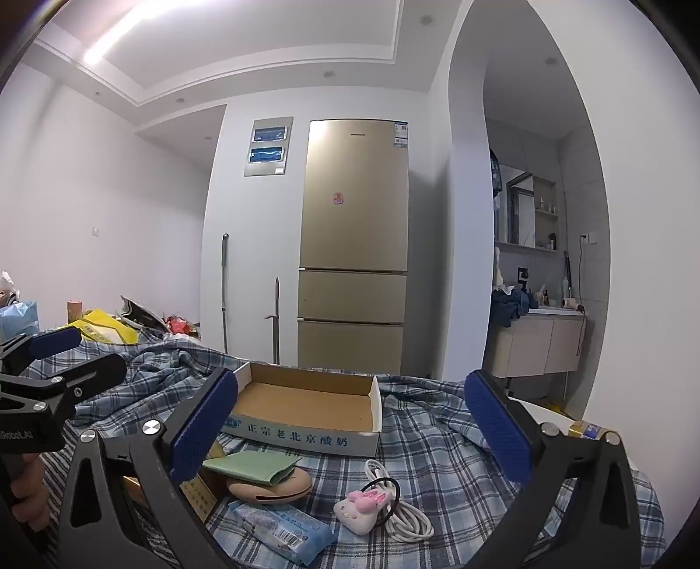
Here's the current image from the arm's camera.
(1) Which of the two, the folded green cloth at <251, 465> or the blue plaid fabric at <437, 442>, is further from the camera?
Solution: blue plaid fabric
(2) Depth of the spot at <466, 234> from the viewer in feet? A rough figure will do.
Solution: 4
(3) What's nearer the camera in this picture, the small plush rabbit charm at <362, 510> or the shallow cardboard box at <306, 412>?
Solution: small plush rabbit charm
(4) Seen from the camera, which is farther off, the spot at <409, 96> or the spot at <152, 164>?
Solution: spot at <152, 164>
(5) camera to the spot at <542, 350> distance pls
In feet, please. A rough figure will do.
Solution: 4
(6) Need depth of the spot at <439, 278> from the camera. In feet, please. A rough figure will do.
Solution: 5
